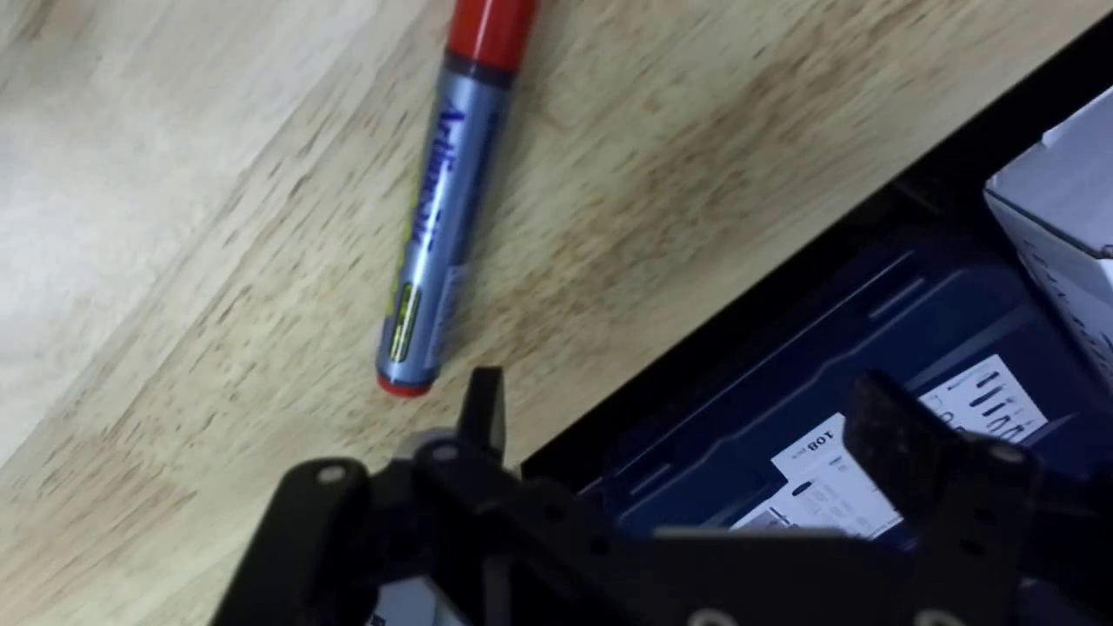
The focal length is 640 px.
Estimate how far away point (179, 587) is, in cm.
24.5
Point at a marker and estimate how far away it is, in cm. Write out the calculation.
Location: (469, 53)
Edge pixels: (417, 185), (480, 201)
Size in pixels = sqrt((480 - 417)**2 + (201 - 185)**2) = 65 px
True size ~ 1.5 cm
Depth = focal length * true size / size in pixels = 640 * 1.5 / 65 = 14.8 cm
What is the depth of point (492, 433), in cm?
12.9
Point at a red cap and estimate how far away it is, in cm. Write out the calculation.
Location: (407, 392)
Edge pixels: (379, 383), (425, 393)
Size in pixels = sqrt((425 - 379)**2 + (393 - 383)**2) = 47 px
True size ~ 1.3 cm
Depth = focal length * true size / size in pixels = 640 * 1.3 / 47 = 17.7 cm
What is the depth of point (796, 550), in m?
0.093
